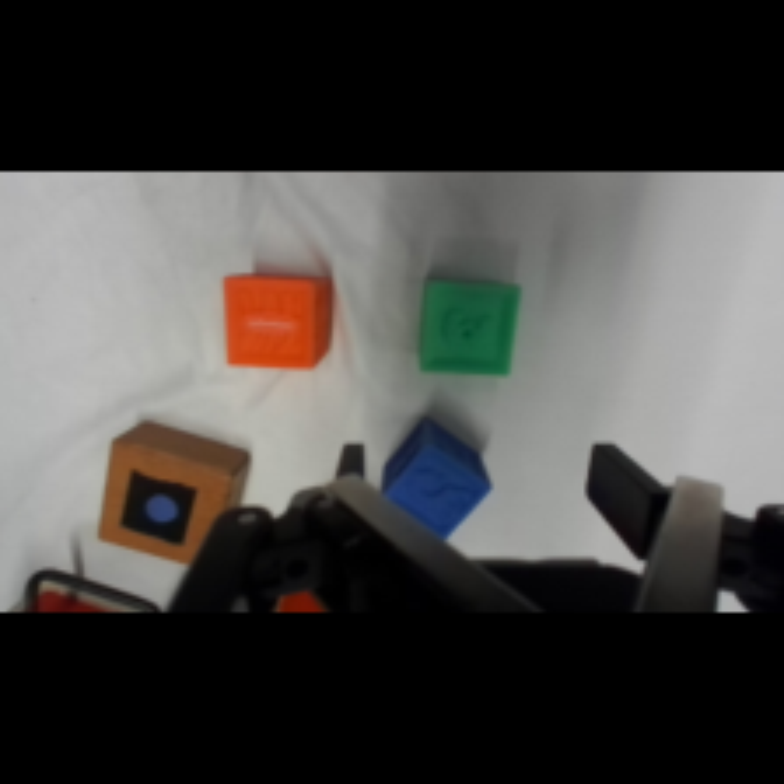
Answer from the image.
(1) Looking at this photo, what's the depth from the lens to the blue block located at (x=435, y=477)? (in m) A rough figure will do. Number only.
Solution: 0.28
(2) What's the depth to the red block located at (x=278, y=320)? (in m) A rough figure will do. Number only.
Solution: 0.26
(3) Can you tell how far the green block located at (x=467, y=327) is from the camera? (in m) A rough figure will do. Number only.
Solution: 0.26
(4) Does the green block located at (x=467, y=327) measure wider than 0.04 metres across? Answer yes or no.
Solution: yes
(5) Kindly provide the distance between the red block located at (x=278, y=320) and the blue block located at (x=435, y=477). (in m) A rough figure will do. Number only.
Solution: 0.14
